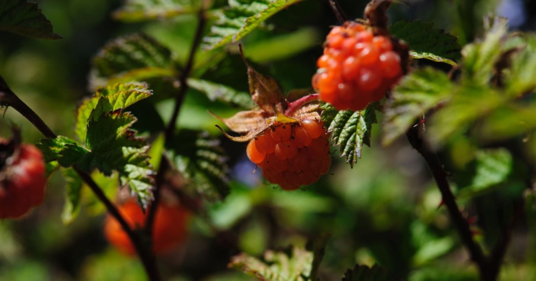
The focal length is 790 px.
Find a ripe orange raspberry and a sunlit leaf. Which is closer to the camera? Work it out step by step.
Ripe orange raspberry: at (356, 67), depth ~ 13.8 cm
Sunlit leaf: at (131, 62), depth ~ 21.0 cm
Depths: 13.8 < 21.0
Closer: ripe orange raspberry
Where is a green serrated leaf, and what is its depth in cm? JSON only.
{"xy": [119, 151], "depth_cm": 16.0}
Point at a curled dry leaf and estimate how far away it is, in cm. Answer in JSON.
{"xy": [269, 109], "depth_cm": 16.3}
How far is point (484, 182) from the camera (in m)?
0.20
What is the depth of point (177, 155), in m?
0.19
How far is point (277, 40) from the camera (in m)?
0.24
